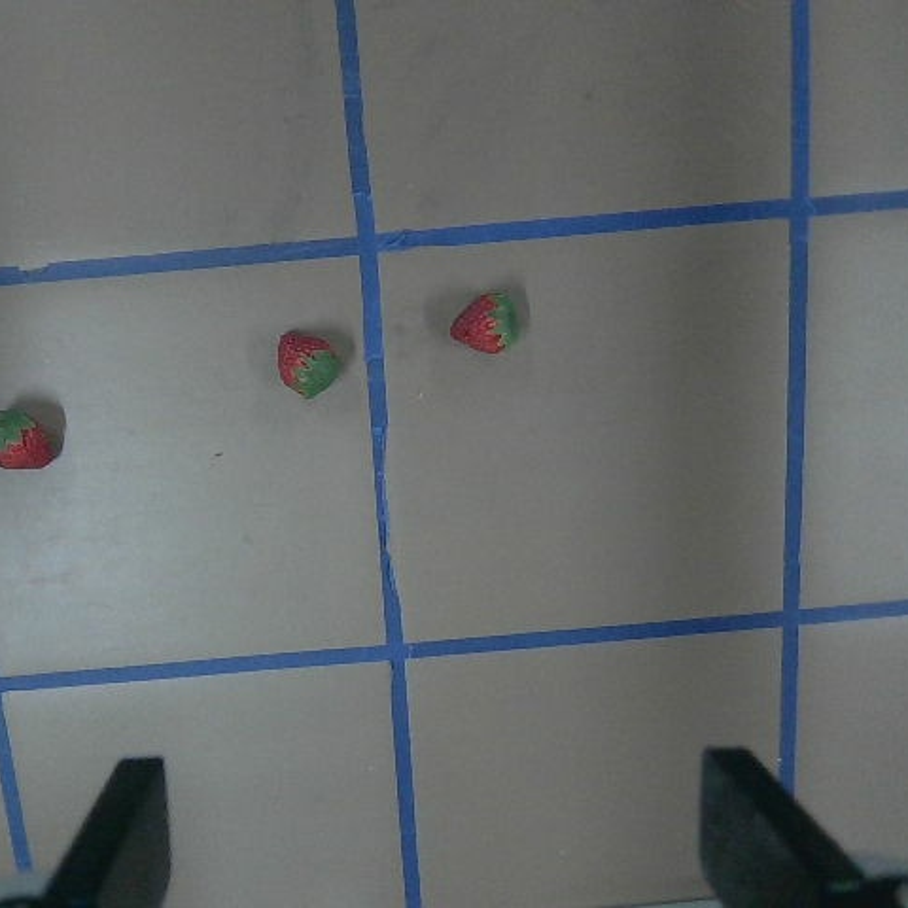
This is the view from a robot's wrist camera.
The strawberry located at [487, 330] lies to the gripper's right.
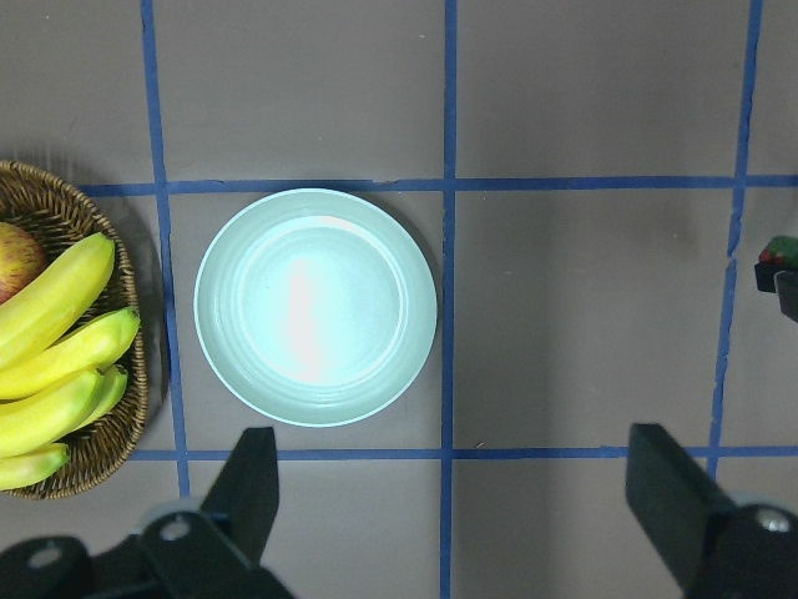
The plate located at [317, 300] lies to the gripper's left.
